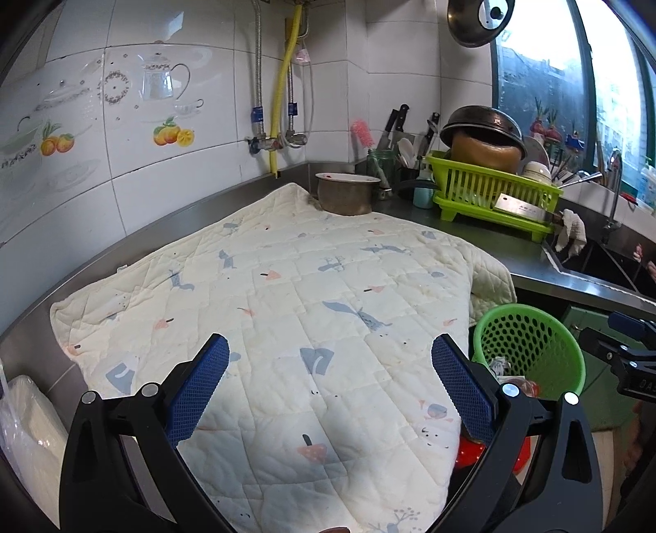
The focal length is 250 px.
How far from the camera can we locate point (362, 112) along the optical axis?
0.786 meters

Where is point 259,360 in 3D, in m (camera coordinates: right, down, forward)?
(-0.084, 0.112, 0.277)

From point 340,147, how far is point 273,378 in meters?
0.731

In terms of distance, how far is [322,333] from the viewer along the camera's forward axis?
12.47 inches

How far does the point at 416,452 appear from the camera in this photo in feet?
0.573

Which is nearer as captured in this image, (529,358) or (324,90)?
(529,358)

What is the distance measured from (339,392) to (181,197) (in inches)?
17.81

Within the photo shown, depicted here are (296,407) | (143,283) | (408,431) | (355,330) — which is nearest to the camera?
(408,431)

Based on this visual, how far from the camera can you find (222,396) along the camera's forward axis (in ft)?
0.750

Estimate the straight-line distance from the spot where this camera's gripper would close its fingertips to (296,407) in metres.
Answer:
0.147

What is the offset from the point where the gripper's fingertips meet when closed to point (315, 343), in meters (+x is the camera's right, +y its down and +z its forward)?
(-0.018, 0.062, 0.172)

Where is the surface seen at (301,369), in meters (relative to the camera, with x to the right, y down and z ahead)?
(-0.033, 0.117, 0.268)

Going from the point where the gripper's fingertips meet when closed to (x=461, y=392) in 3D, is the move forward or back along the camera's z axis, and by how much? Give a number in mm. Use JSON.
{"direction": "back", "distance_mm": 53}

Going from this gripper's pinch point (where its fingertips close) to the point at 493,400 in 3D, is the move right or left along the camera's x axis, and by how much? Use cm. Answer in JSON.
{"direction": "right", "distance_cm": 5.2}

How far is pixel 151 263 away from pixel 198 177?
210mm

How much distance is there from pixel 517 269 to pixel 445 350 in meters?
0.508

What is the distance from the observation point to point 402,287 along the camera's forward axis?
39.2 cm

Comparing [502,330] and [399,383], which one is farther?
[502,330]

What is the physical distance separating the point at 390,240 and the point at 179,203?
0.449 m

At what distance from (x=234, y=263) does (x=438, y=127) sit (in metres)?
0.825

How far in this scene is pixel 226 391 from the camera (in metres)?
0.234

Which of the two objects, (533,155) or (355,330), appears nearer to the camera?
(355,330)

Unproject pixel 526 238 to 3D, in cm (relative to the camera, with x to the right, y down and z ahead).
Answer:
(58.3, -8.0, 58.2)

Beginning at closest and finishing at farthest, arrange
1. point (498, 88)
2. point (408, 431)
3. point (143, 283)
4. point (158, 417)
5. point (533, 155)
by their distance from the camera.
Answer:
point (158, 417), point (408, 431), point (143, 283), point (533, 155), point (498, 88)

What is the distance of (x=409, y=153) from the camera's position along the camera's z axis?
0.782m

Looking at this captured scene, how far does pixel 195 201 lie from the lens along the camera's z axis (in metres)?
0.469

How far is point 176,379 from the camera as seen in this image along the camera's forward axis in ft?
0.232
